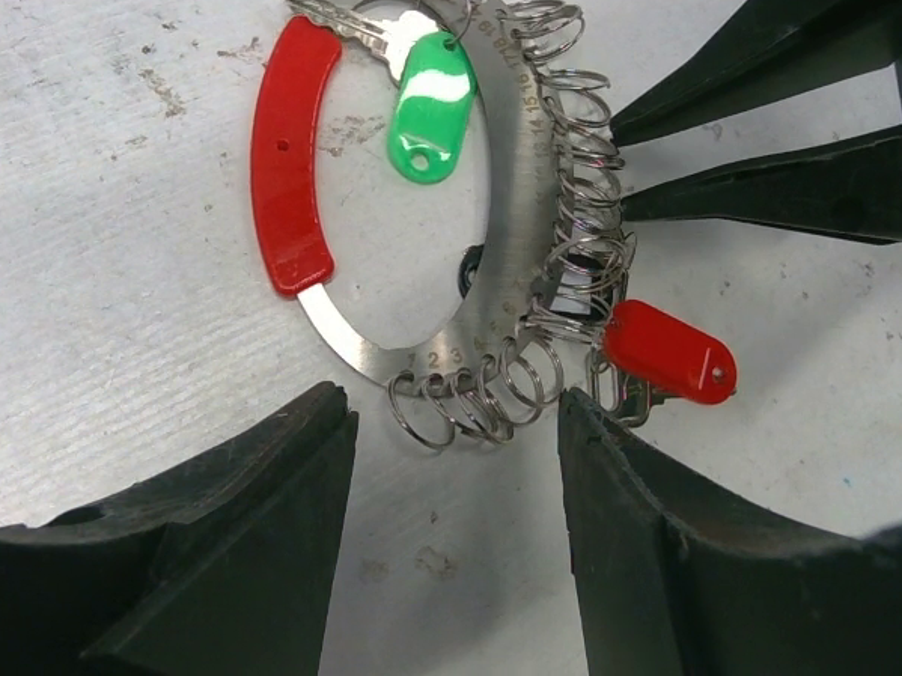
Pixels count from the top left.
If a pointer landed on the green key seen at (x=435, y=97) when it was meant for the red-headed key seen at (x=661, y=351), which direction would correct it, left or right?
[A] left
[B] right
[B]
After a horizontal flip of the picture, would the green key seen at (x=435, y=97) sit further to the left or right than the red-headed key seen at (x=661, y=351)?
[A] right
[B] left
[A]
